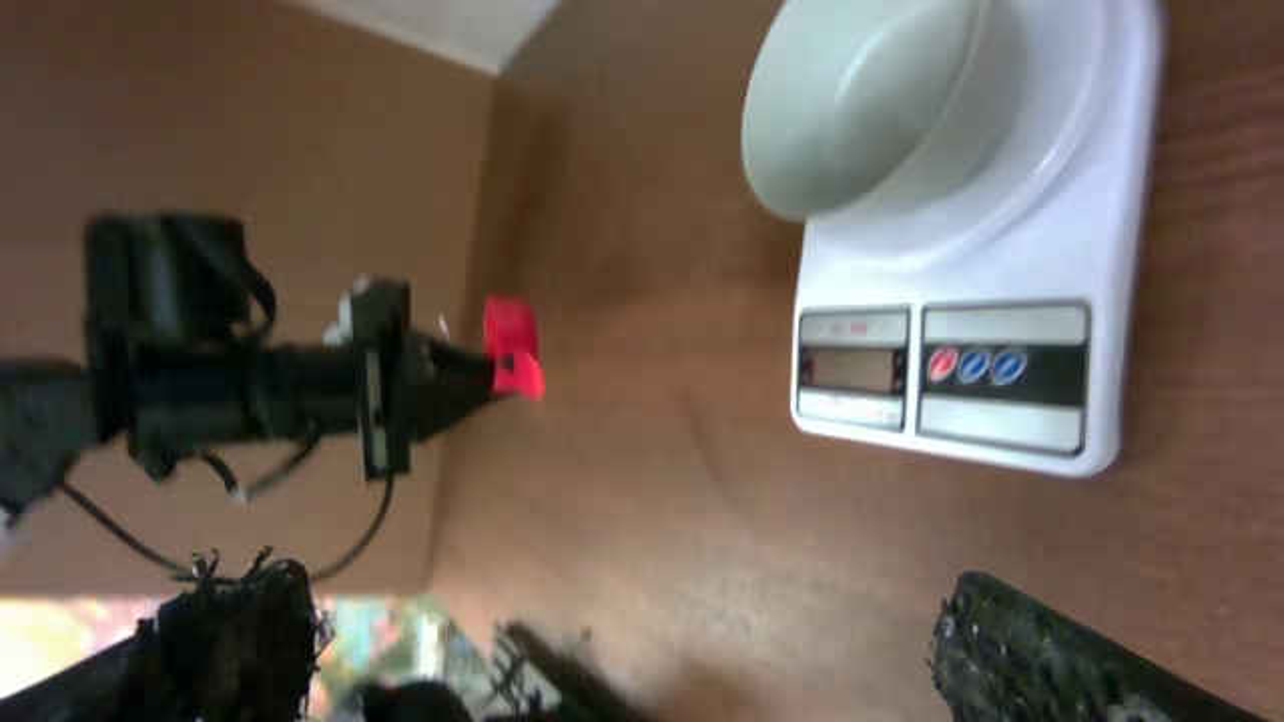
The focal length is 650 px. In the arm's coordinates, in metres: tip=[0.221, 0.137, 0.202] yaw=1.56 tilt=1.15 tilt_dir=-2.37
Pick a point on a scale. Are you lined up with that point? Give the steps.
Scale: pixel (970, 273)
Where the gripper would land, going straight down: (1214, 572)
Offset right in the picture ≈ -0.050 m
Offset up in the picture ≈ 0.115 m
Picture right, in the arm's axes = (cos(yaw), sin(yaw)) = (cos(1.56), sin(1.56)) = (0.011, 1.000)
Picture up, in the arm's axes = (-sin(yaw), cos(yaw)) = (-1.000, 0.011)
Move = offset right × picture right + offset up × picture up = -0.050 × (0.011, 1.000) + 0.115 × (-1.000, 0.011) = (-0.116, -0.049) m
Goal = tip + move = (0.221, 0.137) + (-0.116, -0.049) = (0.105, 0.088) m
Distance to move = √((-0.116)² + (-0.049)²) = 0.126 m
Lined up (within 0.02 m)? 0.126 ≥ 0.02, so no
